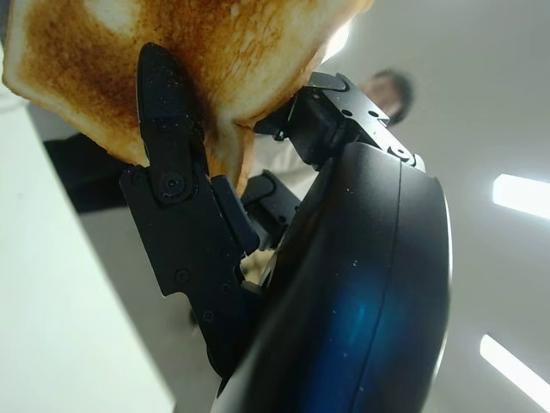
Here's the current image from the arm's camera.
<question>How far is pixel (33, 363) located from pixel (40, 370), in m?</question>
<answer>about 0.015 meters</answer>
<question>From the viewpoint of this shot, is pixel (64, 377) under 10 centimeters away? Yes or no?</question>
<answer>no</answer>
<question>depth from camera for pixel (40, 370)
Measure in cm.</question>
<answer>about 30.6 centimeters</answer>
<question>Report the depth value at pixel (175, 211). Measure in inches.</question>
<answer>about 2.9 inches</answer>
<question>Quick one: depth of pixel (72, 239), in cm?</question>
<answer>about 42.4 centimeters</answer>
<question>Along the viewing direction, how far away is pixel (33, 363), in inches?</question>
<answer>about 11.8 inches</answer>
